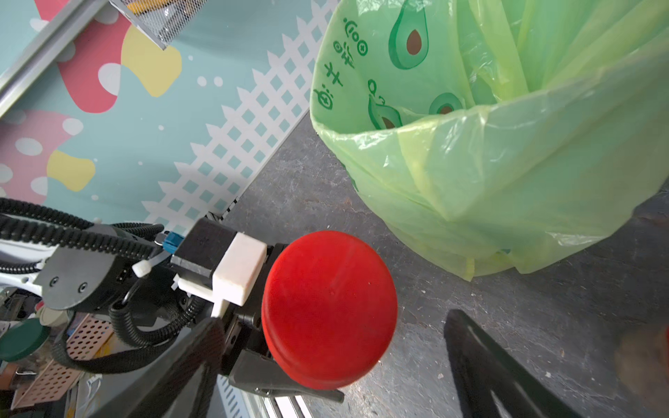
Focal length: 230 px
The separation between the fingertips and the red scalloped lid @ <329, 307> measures 1.2 centimetres.
